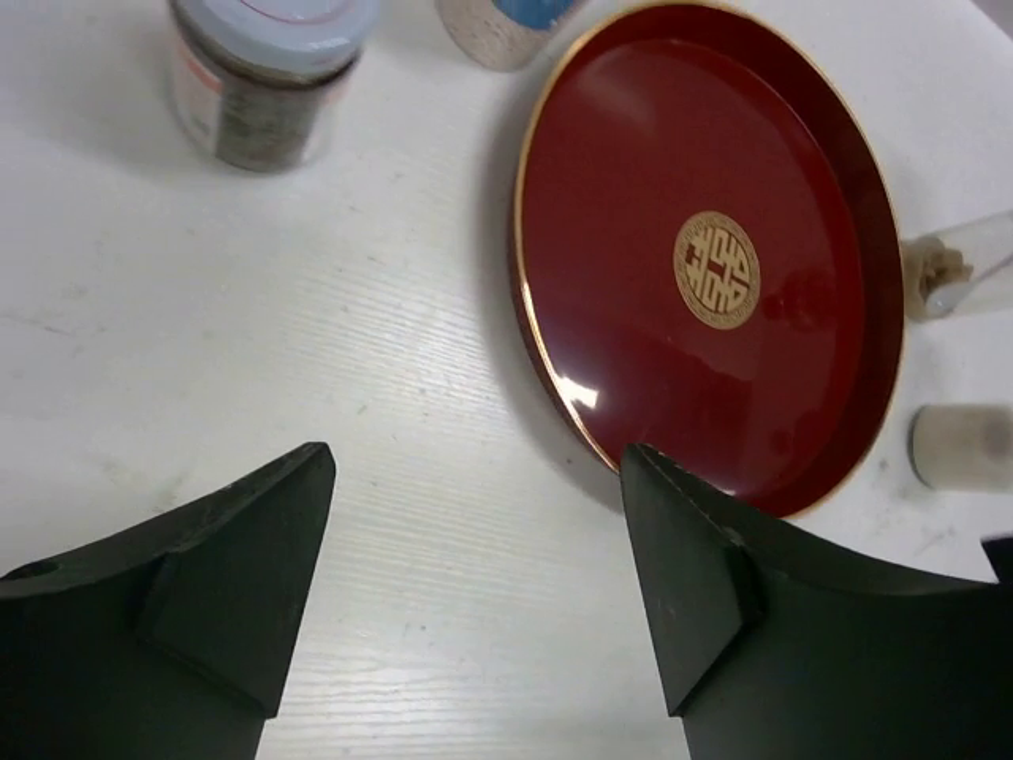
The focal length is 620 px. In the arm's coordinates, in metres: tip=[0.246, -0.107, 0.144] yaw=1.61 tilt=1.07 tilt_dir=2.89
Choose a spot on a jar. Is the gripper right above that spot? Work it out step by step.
Jar: pixel (261, 67)
Going straight down, the gripper lands at: (340, 458)
Offset right in the picture ≈ -0.048 m
Offset up in the picture ≈ 0.115 m
Picture right, in the arm's axes = (cos(yaw), sin(yaw)) = (cos(1.61), sin(1.61)) = (-0.039, 0.999)
Picture up, in the arm's axes = (-sin(yaw), cos(yaw)) = (-0.999, -0.039)
Move = offset right · picture right + offset up · picture up = -0.048 · (-0.039, 0.999) + 0.115 · (-0.999, -0.039) = (-0.113, -0.052) m
New position = tip + move = (0.246, -0.107) + (-0.113, -0.052) = (0.133, -0.159) m
Distance to move = √((-0.113)² + (-0.052)²) = 0.124 m
Lined up (within 0.02 m)? 0.124 ≥ 0.02, so no
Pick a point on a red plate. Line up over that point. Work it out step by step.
Red plate: pixel (708, 288)
Going straight down, the gripper lands at: (340, 458)
Offset right in the picture ≈ 0.211 m
Offset up in the picture ≈ 0.099 m
Picture right, in the arm's axes = (cos(yaw), sin(yaw)) = (cos(1.61), sin(1.61)) = (-0.039, 0.999)
Picture up, in the arm's axes = (-sin(yaw), cos(yaw)) = (-0.999, -0.039)
Move = offset right · picture right + offset up · picture up = 0.211 · (-0.039, 0.999) + 0.099 · (-0.999, -0.039) = (-0.107, 0.207) m
New position = tip + move = (0.246, -0.107) + (-0.107, 0.207) = (0.139, 0.100) m
Distance to move = √((-0.107)² + 0.207²) = 0.233 m
Already lined up (within 0.02 m)? 0.233 ≥ 0.02, so no
